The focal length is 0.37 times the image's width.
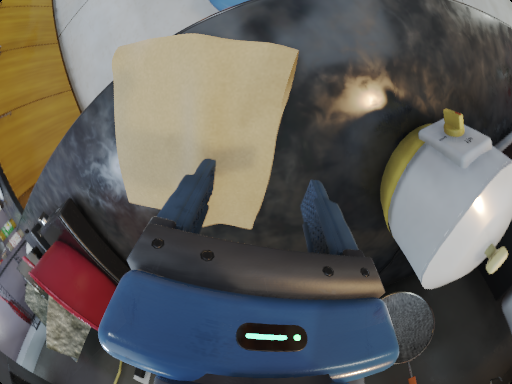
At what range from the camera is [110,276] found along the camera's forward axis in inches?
13.29

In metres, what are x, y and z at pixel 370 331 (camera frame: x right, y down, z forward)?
(0.036, 0.044, 0.041)

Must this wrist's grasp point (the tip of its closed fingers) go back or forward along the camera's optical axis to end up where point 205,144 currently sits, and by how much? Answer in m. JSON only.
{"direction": "forward", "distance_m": 0.054}

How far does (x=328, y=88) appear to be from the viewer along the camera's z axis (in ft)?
0.593

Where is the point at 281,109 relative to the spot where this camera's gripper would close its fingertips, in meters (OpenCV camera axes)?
(0.024, -0.085, 0.044)

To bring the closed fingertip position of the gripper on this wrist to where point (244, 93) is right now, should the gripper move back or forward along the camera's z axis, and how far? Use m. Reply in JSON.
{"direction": "forward", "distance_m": 0.035}

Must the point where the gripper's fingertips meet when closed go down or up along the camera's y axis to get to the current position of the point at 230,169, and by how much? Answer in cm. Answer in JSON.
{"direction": "up", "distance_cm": 2.2}

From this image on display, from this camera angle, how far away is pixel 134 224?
317mm

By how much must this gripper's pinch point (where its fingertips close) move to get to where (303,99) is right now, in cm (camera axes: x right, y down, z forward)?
(4.8, -9.6, 3.7)

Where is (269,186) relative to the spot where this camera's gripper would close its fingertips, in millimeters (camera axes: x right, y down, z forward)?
(14, -1, 100)

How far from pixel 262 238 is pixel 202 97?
22.7cm

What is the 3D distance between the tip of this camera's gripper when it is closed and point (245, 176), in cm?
9.2

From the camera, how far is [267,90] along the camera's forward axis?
0.608ft

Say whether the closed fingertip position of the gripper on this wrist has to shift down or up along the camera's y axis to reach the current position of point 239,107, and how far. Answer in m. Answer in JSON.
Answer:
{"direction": "up", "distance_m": 0.087}

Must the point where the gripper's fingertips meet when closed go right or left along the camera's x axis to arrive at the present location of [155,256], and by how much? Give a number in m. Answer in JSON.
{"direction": "left", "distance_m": 0.036}

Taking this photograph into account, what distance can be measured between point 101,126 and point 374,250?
52.5cm

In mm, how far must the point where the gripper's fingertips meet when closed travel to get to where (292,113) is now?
101

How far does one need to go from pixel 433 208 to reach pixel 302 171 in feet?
0.529

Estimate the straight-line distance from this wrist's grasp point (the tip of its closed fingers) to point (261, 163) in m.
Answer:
0.085

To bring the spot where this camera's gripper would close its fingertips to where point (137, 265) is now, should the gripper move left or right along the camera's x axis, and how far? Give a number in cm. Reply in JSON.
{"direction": "left", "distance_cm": 4.1}
